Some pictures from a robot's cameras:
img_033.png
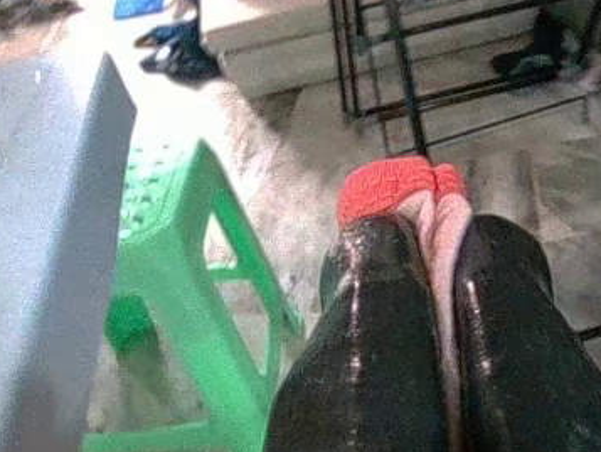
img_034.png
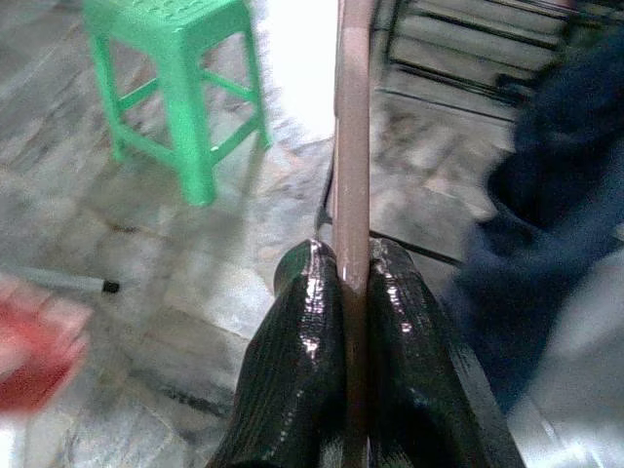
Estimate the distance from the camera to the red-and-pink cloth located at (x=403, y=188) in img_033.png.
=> About 95 mm
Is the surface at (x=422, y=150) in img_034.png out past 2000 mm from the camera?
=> Nope
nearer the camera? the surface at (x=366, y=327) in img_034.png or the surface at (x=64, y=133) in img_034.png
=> The surface at (x=366, y=327) in img_034.png
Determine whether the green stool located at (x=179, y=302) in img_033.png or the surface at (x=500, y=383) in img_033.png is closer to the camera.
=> The surface at (x=500, y=383) in img_033.png
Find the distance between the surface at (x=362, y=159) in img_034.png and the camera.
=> About 91 mm
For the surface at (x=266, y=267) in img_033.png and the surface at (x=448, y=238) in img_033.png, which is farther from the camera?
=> The surface at (x=266, y=267) in img_033.png
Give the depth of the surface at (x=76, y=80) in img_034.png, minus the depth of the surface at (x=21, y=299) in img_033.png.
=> 911 mm
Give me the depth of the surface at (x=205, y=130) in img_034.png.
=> About 820 mm
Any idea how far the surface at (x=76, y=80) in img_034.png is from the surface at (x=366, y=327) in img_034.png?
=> About 1350 mm
